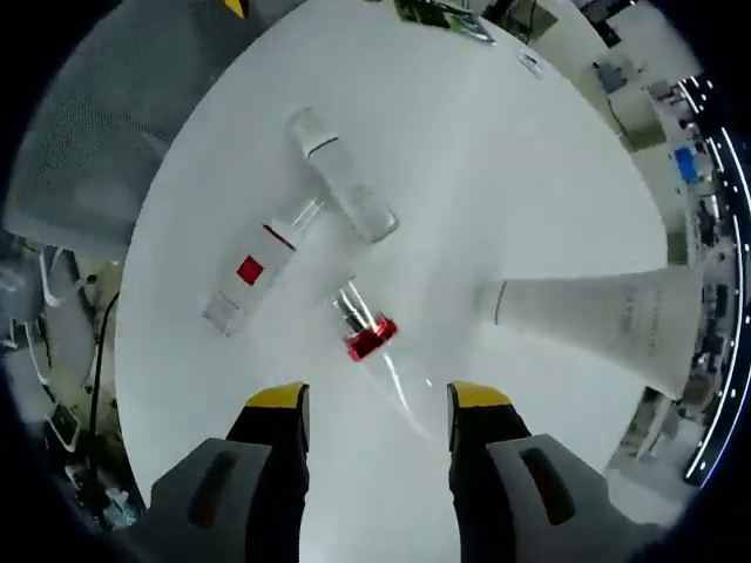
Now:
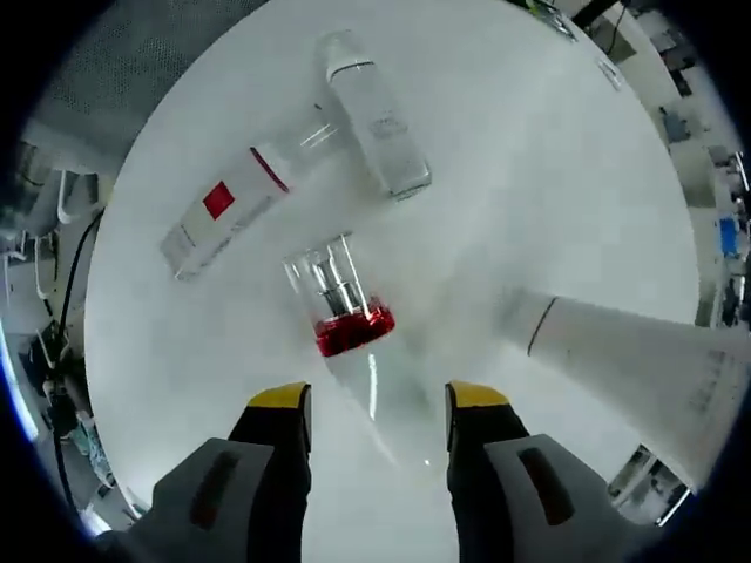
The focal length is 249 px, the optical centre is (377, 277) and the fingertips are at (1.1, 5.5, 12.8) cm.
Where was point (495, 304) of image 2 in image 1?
[469, 295]
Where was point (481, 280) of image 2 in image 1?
[451, 281]
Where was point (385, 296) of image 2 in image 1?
[386, 311]
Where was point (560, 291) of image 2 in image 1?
[517, 272]
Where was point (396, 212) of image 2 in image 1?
[378, 250]
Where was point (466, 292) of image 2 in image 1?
[444, 293]
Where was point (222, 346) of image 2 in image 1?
[272, 380]
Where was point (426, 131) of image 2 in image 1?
[386, 182]
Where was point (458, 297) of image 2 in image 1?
[438, 298]
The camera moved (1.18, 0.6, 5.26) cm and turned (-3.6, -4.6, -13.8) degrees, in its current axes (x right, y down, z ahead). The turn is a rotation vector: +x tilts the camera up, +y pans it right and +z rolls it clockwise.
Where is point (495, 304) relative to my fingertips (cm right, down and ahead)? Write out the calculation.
In image 1: (469, 295)
Lens distortion: too large to triangulate
Depth by eye ≈ 14.7 cm
Right of the camera ≈ 7.6 cm
Down from the camera ≈ 1.8 cm
Offset = (right, down, depth) - fingertips = (7.6, 1.8, 14.7) - (1.1, 5.5, 12.8) = (6.5, -3.7, 1.9) cm
Would closing now pinch that exact spot? no
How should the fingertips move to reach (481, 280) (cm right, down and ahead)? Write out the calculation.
In image 1: (451, 281)
Lens distortion: too large to triangulate
Depth by eye ≈ 14.4 cm
Right of the camera ≈ 6.4 cm
Down from the camera ≈ 0.2 cm
Offset = (right, down, depth) - fingertips = (6.4, 0.2, 14.4) - (1.1, 5.5, 12.8) = (5.3, -5.3, 1.6) cm
Would closing now pinch that exact spot? no
